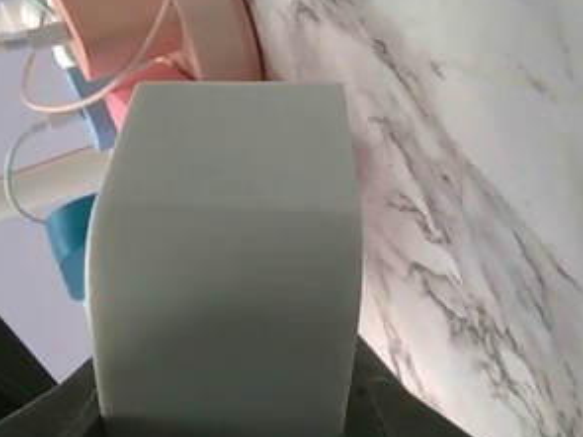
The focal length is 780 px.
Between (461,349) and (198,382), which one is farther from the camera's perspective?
(461,349)

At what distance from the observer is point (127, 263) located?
0.279 ft

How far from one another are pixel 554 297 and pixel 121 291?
6.16 inches

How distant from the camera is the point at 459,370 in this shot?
28.4 centimetres

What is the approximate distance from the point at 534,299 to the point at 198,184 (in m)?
0.158

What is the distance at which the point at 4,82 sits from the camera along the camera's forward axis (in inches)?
30.93

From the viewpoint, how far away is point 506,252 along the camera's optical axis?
226mm

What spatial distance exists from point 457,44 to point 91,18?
16.7 centimetres

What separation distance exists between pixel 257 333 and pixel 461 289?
0.592ft

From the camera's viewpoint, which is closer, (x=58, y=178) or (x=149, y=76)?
(x=149, y=76)

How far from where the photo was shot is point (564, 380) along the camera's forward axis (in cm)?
22.4

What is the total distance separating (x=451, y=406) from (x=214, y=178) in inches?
9.25

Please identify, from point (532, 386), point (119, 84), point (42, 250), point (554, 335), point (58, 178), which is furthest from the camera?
point (42, 250)

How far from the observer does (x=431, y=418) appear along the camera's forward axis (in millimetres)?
98

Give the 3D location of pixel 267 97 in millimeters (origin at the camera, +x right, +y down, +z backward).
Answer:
(-4, -18, -115)

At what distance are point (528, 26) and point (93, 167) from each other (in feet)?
1.164

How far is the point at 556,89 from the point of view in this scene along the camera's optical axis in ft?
0.597

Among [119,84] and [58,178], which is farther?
[58,178]

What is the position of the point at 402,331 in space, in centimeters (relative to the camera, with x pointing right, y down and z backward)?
(4.5, 4.6, -31.8)

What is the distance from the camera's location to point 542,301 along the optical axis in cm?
21.9

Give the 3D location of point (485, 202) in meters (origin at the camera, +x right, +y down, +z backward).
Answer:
(0.056, -0.004, -0.226)

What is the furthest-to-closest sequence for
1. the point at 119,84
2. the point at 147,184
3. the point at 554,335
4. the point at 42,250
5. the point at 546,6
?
the point at 42,250
the point at 119,84
the point at 554,335
the point at 546,6
the point at 147,184

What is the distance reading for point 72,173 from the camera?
1.584 ft
